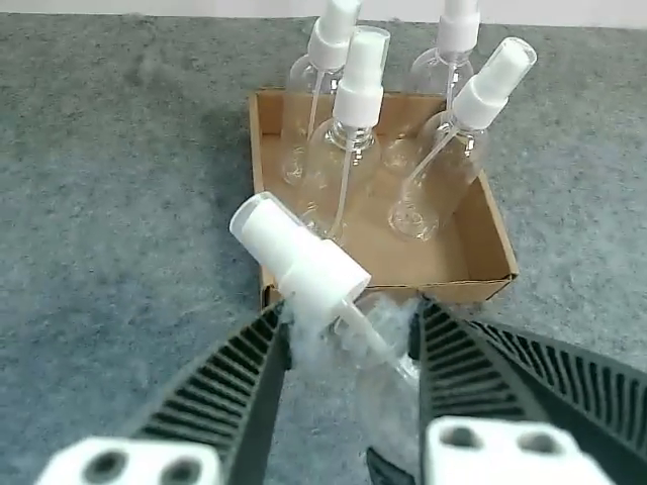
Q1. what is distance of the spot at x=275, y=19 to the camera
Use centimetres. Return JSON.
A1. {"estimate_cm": 55.6}

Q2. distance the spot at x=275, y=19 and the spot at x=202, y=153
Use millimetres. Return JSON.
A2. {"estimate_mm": 228}

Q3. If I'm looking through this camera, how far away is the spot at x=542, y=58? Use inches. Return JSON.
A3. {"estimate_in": 23.0}

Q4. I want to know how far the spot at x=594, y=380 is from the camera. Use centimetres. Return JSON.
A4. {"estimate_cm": 13.3}

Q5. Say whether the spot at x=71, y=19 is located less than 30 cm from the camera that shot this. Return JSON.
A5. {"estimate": false}

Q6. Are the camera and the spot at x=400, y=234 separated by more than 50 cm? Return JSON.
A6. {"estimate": false}

